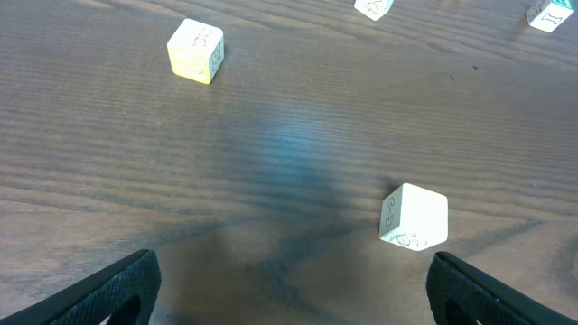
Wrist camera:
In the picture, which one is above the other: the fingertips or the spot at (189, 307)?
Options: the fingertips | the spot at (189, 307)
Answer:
the fingertips
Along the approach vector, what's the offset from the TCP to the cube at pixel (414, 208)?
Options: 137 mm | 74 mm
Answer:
74 mm
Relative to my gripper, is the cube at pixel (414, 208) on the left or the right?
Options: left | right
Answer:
right
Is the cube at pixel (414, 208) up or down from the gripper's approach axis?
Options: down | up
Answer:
down
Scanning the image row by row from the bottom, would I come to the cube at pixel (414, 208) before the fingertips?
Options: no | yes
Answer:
no
